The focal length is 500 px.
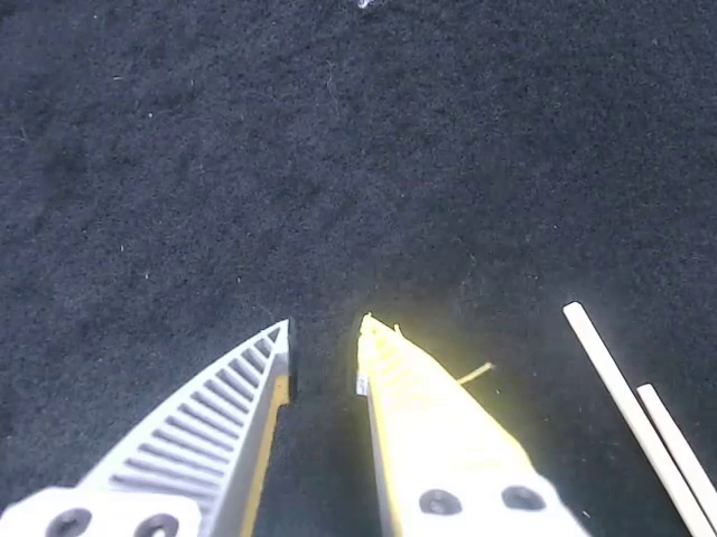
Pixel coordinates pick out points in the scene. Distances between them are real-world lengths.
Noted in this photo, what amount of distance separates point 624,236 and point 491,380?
0.079m

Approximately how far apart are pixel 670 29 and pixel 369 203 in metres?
0.162

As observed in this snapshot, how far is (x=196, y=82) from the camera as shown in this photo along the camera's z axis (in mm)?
192

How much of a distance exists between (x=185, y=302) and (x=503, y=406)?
0.114m

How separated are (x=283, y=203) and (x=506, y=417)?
0.108 m

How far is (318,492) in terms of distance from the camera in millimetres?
160

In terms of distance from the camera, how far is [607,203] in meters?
0.199

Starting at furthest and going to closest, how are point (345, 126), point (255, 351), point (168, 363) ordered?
1. point (345, 126)
2. point (168, 363)
3. point (255, 351)

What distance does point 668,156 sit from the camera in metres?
0.207

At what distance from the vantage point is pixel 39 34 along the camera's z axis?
18.9cm

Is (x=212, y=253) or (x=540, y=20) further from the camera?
(x=540, y=20)

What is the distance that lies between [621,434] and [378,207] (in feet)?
0.382

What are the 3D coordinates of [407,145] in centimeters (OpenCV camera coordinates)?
(1.9, -4.7, 19.5)

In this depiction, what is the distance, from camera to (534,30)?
0.216 metres

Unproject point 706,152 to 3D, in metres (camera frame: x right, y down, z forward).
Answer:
(0.144, -0.047, 0.209)

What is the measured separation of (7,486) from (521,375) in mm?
166

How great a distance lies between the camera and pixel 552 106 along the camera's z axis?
0.680 ft

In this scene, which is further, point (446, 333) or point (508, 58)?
point (508, 58)

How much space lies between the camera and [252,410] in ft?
0.332

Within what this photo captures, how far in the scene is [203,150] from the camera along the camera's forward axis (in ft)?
0.607

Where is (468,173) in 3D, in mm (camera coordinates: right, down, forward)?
(43, -36, 195)

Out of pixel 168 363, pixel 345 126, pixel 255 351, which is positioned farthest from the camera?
pixel 345 126

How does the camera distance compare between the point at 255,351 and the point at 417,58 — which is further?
the point at 417,58
